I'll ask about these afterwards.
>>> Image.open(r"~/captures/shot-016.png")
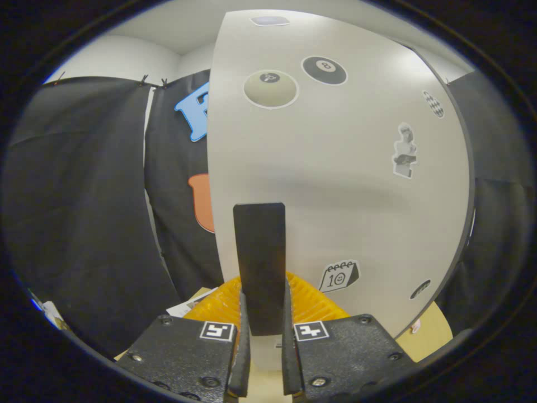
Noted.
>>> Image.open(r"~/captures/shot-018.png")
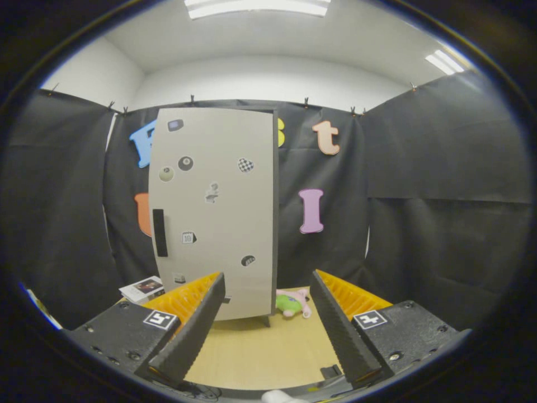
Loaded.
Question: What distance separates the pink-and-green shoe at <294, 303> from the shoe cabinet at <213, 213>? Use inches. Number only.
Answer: 23.1

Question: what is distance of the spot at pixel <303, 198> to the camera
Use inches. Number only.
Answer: 43.5

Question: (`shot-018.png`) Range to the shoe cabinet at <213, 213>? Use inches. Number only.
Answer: 19.2

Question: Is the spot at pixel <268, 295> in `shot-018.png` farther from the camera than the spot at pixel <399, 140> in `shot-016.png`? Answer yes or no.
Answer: Yes.

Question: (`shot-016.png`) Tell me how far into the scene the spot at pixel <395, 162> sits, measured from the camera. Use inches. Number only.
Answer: 6.3

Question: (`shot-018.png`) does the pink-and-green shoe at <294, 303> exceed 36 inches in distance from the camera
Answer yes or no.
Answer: No.

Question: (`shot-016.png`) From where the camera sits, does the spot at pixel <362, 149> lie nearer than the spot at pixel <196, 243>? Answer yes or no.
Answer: Yes.

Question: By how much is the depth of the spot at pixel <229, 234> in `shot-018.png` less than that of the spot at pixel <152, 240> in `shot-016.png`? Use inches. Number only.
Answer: 12.2

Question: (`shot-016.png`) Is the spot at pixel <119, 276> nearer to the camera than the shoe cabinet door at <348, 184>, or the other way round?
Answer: shoe cabinet door at <348, 184>

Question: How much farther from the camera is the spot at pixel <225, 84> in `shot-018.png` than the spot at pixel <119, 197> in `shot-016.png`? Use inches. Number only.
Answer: 18.9

